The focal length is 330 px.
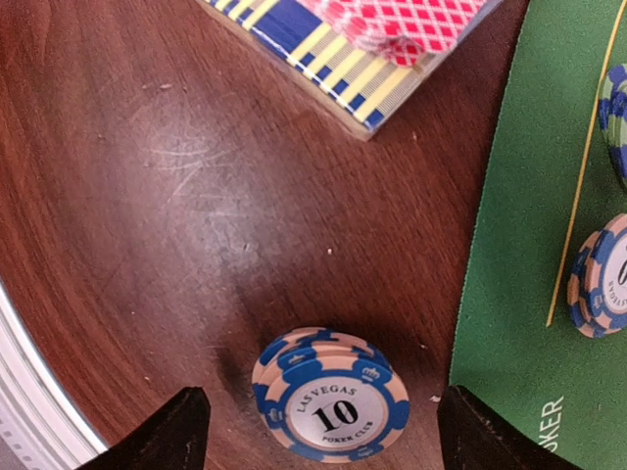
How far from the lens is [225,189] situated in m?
0.095

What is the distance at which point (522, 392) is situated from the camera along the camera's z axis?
0.099 m

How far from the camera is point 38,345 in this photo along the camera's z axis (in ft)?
0.372

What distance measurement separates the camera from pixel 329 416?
82 millimetres

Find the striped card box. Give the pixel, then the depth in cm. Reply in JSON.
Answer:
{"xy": [323, 69], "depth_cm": 6.9}

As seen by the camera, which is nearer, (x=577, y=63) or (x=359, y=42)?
(x=359, y=42)

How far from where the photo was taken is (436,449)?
0.352 feet

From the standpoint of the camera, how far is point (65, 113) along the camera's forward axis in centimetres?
9.4

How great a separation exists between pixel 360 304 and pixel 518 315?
0.054 metres

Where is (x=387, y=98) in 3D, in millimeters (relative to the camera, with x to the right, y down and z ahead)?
(15, -30, 69)

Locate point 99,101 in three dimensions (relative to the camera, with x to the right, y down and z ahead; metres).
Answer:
(-0.077, -0.046, 0.093)

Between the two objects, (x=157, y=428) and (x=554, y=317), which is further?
(x=554, y=317)

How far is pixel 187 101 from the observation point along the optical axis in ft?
0.300

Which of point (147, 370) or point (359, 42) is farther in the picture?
point (147, 370)

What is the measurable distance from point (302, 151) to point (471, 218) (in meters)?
0.054

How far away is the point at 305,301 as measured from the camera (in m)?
0.099

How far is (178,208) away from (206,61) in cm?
4.7

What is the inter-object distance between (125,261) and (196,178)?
0.040 metres
